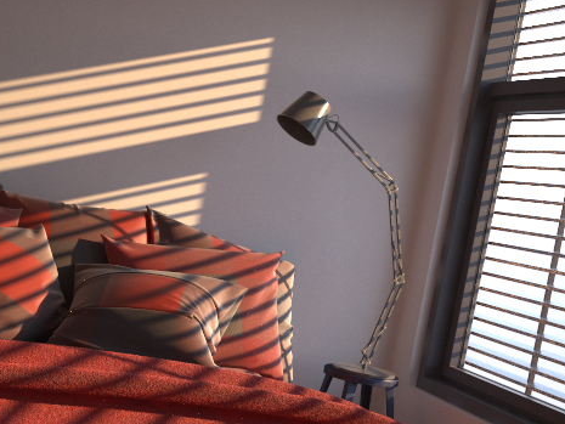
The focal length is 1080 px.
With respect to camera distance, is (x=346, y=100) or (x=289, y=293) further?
(x=346, y=100)

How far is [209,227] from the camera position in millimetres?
4824

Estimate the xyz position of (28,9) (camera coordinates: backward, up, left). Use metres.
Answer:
(-4.50, 0.83, 1.04)

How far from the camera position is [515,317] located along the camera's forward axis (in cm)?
457

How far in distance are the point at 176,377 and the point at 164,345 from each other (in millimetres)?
573

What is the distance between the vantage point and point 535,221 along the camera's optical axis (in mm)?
4567

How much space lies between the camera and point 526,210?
15.2 feet

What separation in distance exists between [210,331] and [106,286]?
406 millimetres

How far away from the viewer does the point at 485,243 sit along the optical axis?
4908 millimetres

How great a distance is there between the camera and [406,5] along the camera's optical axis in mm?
5079

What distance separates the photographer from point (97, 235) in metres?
4.30

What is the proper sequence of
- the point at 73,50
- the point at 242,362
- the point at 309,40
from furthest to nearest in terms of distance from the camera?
the point at 309,40
the point at 73,50
the point at 242,362

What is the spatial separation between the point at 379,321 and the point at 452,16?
4.99 feet

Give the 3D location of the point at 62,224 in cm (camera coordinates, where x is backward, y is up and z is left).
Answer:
(-426, -5, 87)

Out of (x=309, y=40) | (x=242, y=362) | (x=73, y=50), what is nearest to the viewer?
(x=242, y=362)

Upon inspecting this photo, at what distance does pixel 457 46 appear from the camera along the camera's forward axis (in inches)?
201

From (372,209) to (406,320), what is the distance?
0.55 metres

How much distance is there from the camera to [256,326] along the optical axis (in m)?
4.11

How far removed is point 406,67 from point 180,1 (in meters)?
1.11

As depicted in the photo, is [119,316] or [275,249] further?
[275,249]

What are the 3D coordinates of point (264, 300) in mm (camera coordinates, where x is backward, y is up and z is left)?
(-4212, -349, 72)

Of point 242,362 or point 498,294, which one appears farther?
point 498,294

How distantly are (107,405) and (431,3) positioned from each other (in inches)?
119
